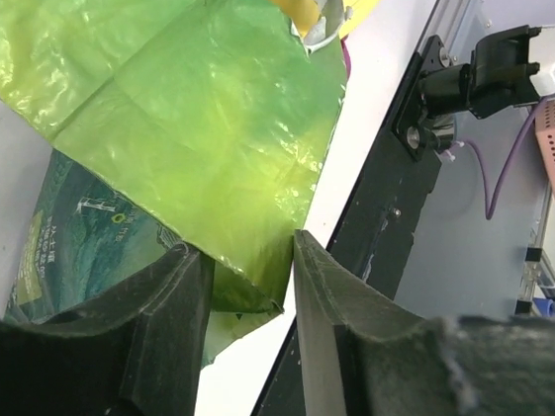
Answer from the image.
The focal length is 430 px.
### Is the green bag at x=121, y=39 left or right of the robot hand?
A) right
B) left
B) left

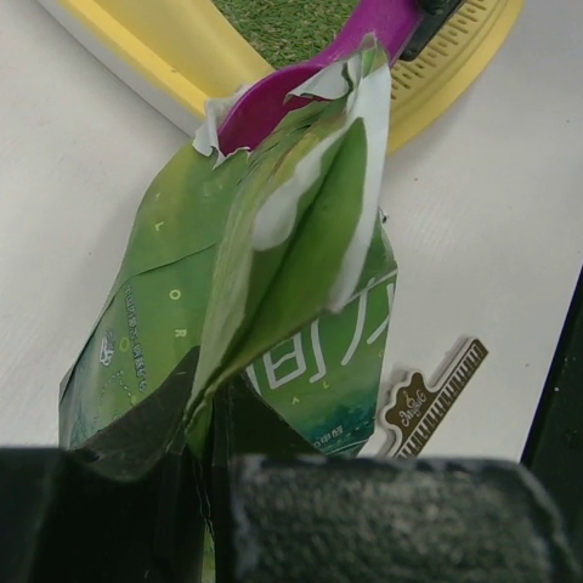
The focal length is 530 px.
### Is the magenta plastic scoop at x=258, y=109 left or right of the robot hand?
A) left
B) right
B) right

